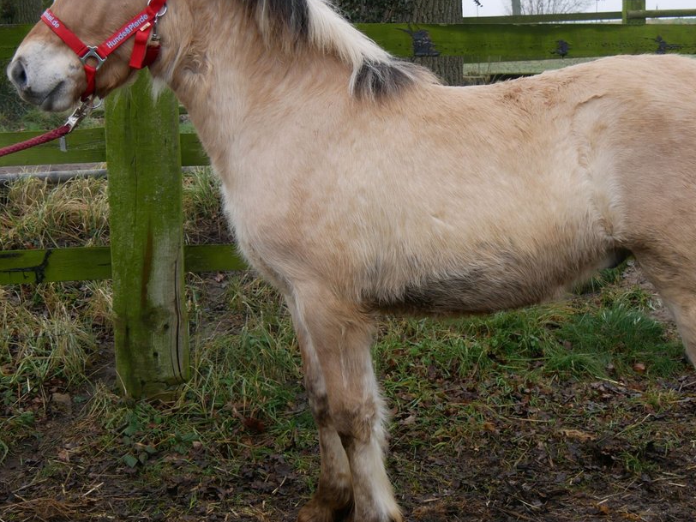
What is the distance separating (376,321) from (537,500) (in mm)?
1342

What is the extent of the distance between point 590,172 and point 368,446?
1.39 metres

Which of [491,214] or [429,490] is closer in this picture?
[491,214]

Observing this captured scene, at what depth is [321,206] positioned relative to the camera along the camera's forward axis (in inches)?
115

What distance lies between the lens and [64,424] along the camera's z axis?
4.43 m

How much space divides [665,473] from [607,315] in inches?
57.7

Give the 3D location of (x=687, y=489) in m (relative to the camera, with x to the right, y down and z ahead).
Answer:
(1.66, 1.11, 3.72)

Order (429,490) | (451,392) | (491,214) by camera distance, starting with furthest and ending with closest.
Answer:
(451,392) > (429,490) > (491,214)

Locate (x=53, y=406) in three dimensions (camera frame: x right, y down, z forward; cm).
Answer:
(-171, 84, 453)

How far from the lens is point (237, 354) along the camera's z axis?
468 centimetres

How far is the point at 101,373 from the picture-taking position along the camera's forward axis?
4749 millimetres

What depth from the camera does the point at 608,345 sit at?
499 centimetres

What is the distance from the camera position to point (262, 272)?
3.17 metres

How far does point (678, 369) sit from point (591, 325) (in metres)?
0.60

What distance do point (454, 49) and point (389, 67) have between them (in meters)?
1.38

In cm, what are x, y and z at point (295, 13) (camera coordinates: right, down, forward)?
(-22, -103, 313)

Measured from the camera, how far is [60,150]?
4.72 metres

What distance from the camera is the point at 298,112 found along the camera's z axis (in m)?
3.06

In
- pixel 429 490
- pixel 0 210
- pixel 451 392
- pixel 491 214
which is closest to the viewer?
pixel 491 214

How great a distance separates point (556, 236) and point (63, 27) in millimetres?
2046

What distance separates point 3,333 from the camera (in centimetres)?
490

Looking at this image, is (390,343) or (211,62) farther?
(390,343)

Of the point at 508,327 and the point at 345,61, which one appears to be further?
the point at 508,327
